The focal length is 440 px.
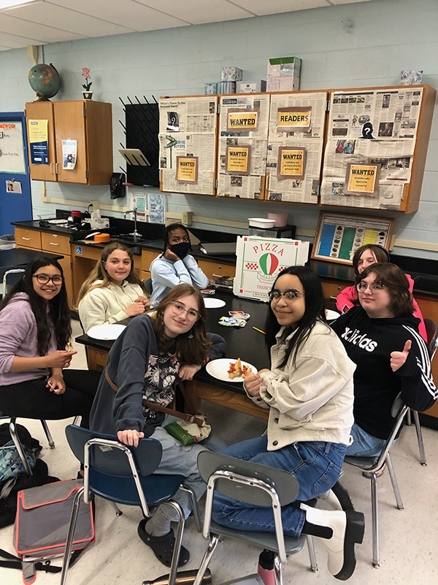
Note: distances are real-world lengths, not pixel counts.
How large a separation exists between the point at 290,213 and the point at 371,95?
1151mm

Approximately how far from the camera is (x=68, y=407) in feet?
7.18

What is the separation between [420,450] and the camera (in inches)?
103

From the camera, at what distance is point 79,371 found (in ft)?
7.80

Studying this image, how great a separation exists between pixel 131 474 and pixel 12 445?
3.57 ft

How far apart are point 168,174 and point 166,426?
2650 millimetres

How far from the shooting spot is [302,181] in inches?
130

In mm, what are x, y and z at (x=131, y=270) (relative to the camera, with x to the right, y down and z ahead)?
(-521, -132, 2637)

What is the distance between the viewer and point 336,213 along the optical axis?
11.7 feet

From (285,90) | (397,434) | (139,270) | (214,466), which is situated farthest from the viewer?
(139,270)

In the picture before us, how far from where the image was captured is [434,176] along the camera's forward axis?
3.16 meters

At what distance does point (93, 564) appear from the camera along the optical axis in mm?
1848

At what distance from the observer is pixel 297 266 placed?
5.22ft

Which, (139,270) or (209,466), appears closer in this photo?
(209,466)

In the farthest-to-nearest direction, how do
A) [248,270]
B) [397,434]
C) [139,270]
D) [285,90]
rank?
[139,270], [285,90], [248,270], [397,434]

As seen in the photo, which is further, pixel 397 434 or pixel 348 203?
pixel 348 203

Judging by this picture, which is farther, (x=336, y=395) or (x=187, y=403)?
(x=187, y=403)

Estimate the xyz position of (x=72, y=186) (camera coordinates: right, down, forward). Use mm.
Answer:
(-1723, -1241, 5234)

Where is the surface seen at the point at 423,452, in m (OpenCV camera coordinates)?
(1.21, 0.94, 2.63)

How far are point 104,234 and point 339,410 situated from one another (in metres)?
3.49

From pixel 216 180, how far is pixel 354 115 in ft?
3.92

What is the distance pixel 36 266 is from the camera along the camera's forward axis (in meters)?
2.12

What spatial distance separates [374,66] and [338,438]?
112 inches
